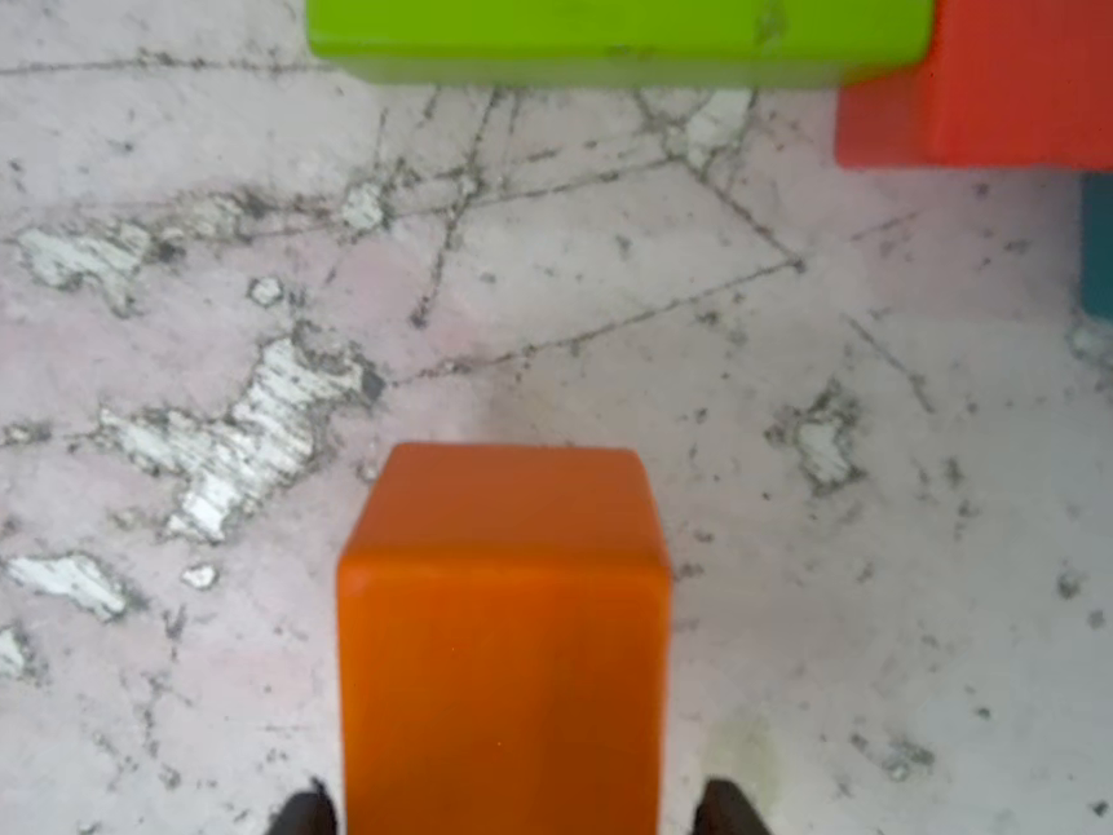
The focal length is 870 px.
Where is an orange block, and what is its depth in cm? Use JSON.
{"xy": [508, 556], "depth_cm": 7.7}
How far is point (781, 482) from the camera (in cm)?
12.1
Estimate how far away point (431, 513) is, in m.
0.085
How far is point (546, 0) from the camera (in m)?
0.084
